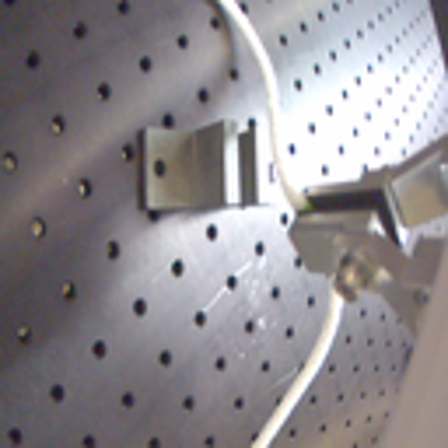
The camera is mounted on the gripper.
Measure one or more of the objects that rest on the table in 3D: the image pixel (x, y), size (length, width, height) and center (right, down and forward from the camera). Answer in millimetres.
- silver metal bracket: [215, 166], [54, 29, 28], [-8, -20, 173] mm

